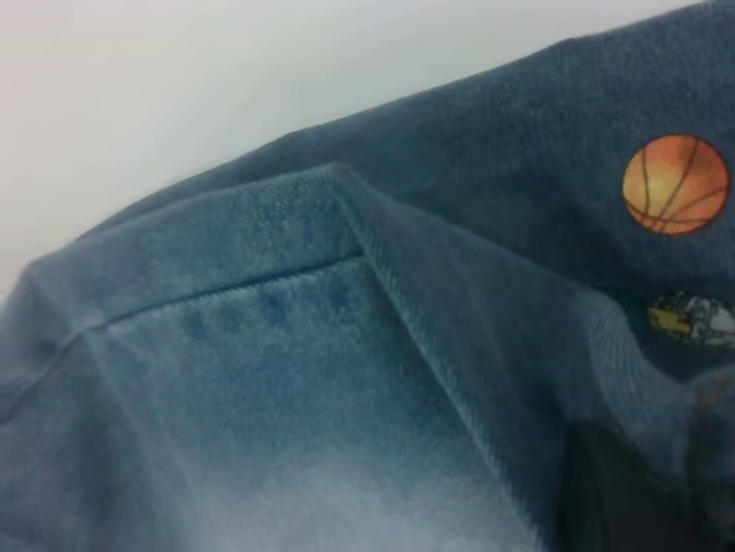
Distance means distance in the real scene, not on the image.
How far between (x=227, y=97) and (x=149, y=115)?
0.06 metres

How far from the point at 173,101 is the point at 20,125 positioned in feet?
0.49

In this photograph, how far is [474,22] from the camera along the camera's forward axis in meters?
0.26

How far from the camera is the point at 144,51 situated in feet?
1.25

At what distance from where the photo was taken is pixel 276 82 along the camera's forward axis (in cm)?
32.1

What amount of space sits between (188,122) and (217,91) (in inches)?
0.99

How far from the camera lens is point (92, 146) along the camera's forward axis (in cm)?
40.9

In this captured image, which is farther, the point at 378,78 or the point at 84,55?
the point at 84,55

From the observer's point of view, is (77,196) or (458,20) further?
(77,196)

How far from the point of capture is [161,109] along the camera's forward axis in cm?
37.3

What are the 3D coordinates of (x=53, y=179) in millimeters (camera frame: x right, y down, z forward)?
(-189, -63, 432)

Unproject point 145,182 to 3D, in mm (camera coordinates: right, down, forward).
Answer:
(-117, -54, 380)

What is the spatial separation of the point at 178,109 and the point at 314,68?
9.4 cm

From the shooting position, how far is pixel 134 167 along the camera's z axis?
1.264 feet

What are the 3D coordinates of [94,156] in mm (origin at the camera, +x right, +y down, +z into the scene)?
(-154, -72, 407)

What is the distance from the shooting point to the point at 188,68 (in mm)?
358

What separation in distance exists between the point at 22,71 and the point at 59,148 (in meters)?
0.07

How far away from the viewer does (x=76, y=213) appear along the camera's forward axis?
0.42 metres

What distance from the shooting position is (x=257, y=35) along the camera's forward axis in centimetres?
32.7

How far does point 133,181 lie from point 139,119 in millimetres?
34
